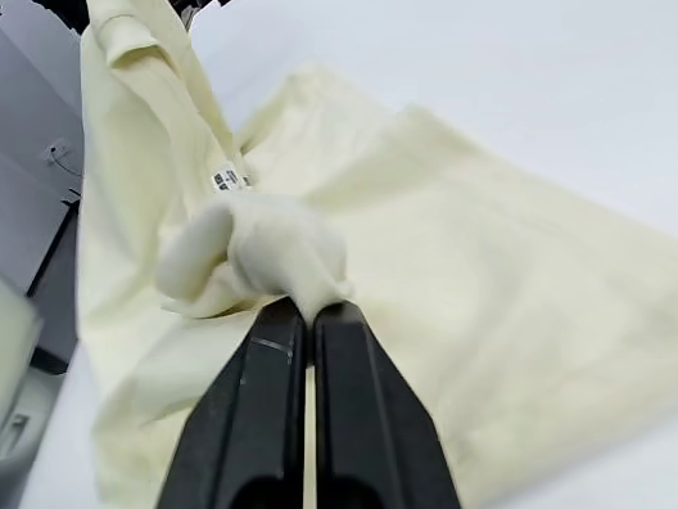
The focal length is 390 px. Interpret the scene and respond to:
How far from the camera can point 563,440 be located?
0.107 meters

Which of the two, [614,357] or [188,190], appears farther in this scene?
[188,190]

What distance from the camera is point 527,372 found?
11.8cm

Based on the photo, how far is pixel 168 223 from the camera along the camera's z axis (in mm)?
204

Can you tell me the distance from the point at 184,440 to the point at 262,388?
0.046ft

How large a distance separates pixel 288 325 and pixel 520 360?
0.081m

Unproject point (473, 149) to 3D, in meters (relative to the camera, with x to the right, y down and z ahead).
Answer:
(0.061, -0.048, 0.187)

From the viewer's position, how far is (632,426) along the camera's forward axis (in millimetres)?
102

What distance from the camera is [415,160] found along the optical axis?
0.652 feet

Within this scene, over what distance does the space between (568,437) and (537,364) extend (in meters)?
0.020

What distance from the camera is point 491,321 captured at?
0.431 feet

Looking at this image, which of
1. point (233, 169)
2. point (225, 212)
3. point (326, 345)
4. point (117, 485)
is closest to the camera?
point (326, 345)

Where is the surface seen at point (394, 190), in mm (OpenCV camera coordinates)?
(27, -31, 196)

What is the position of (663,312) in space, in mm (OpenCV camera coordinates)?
(90, 16, 114)

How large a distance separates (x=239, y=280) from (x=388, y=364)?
46 mm

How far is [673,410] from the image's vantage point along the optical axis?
10.0 cm

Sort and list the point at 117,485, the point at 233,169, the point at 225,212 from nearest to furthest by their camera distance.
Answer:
the point at 225,212, the point at 117,485, the point at 233,169

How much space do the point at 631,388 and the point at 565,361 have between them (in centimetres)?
1.6

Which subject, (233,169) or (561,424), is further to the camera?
(233,169)

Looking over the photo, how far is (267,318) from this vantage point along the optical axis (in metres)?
0.077

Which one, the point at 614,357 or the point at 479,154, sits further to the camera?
the point at 479,154

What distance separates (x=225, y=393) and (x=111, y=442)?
15.5 centimetres

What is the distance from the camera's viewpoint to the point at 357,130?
0.783ft
